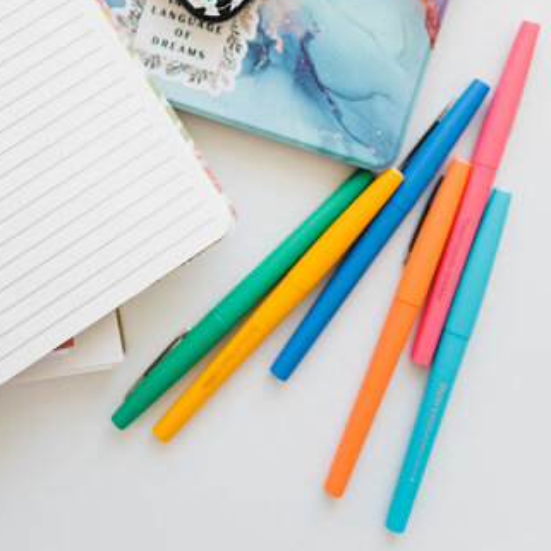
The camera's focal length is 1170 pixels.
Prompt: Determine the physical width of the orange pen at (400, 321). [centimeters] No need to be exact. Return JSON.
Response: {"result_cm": 1}

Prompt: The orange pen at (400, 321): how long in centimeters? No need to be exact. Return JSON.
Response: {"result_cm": 14}

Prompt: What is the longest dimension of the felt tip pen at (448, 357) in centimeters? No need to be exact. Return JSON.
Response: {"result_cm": 14}

